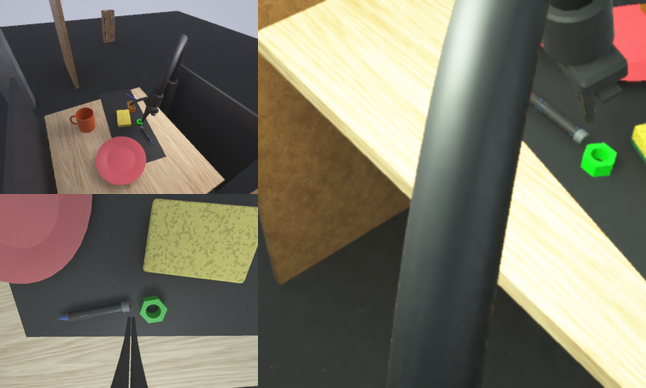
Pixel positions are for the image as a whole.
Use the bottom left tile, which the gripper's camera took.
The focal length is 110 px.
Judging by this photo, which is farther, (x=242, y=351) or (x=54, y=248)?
(x=242, y=351)

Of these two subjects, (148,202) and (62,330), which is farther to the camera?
(62,330)

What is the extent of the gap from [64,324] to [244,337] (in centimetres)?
28.2

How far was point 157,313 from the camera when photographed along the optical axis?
156 mm

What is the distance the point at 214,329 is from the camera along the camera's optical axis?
0.16 metres

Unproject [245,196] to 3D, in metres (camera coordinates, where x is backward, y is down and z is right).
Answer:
(-0.122, -0.107, 0.132)

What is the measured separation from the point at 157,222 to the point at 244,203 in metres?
0.11

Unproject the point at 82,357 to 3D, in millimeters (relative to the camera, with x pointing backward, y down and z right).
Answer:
(-198, 120, -84)

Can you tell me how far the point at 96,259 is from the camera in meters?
0.15

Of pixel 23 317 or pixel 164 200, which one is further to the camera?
pixel 23 317

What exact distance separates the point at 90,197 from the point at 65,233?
5.1 cm

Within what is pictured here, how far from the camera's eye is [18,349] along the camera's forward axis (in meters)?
0.21

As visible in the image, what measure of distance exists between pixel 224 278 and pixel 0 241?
0.975ft

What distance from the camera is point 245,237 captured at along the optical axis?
11.0 cm

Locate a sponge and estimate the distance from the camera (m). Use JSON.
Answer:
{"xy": [201, 240], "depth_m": 0.114}

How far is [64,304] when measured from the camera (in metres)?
0.17

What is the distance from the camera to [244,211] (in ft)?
0.34

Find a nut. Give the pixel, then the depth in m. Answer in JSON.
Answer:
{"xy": [155, 315], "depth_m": 0.155}

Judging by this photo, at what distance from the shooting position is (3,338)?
8.02 inches
